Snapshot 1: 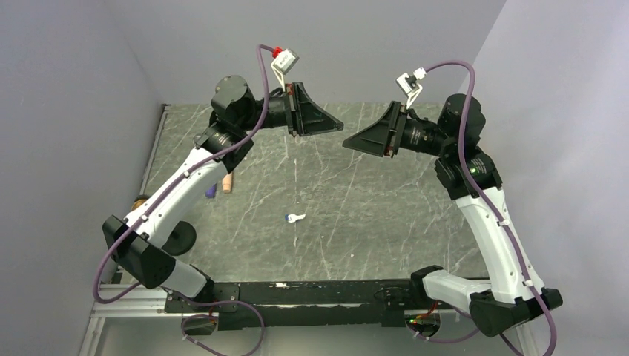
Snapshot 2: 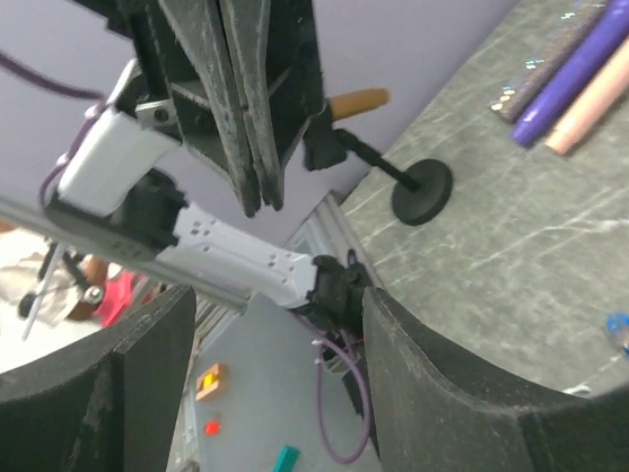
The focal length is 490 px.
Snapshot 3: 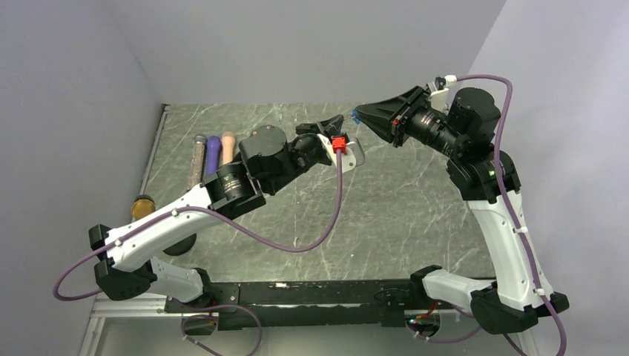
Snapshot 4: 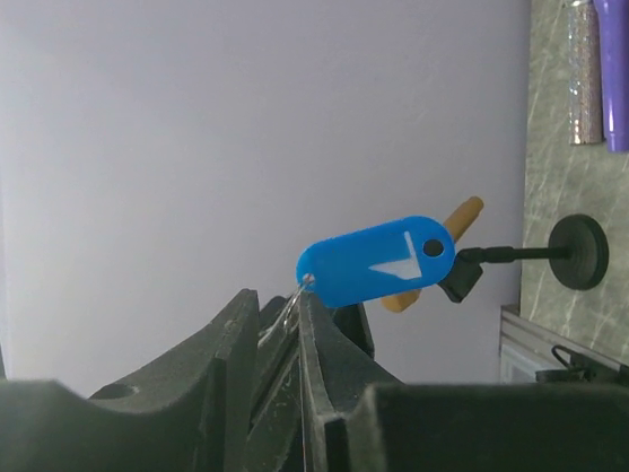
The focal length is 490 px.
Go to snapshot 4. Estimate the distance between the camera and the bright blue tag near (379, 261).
Approximately 16cm.
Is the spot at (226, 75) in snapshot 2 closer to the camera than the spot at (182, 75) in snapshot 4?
Yep.
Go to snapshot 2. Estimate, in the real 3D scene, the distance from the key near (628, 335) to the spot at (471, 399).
Approximately 50cm.
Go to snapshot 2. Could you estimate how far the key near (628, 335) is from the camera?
Approximately 48cm.
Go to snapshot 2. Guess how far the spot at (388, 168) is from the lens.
Approximately 72cm.
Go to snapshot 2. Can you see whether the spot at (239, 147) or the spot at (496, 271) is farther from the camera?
The spot at (496, 271).
